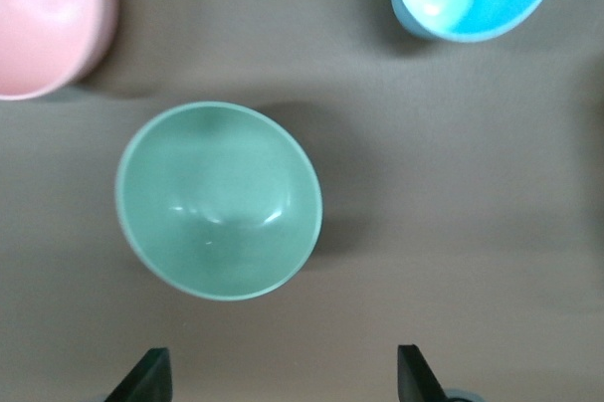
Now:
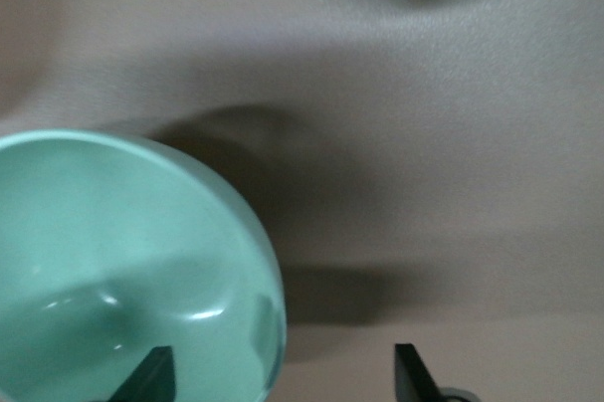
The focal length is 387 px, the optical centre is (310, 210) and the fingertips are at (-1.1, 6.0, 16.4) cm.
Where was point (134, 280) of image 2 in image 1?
[225, 201]
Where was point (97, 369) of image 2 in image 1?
[194, 255]
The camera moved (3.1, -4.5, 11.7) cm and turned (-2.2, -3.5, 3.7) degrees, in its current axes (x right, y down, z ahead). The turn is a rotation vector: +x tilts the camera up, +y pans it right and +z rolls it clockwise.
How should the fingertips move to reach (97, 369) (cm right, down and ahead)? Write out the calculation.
In image 1: (194, 255)
Lens distortion: small
Corrected for the turn = (194, 255) rotated by (2.2, 3.5, -3.7) degrees = (222, 246)
Shift in x = 222 - 97 = 125 px
Pixels from centre = 222 - 310 = -88 px
Depth = (focal length * move right - pixels from centre * move ahead) / shift = (387 * 3.1 - (-88) * 11.7) / 125 = (1199.7 - (-1029.6)) / 125 = 2229.3 / 125 = 17.8 cm
Right of the camera ≈ -10.0 cm
Down from the camera ≈ 7.4 cm
Offset = (right, down, depth) - fingertips = (-10.0, 7.4, 17.8) - (-1.1, 6.0, 16.4) = (-8.9, 1.4, 1.4) cm
Between the fingers? no
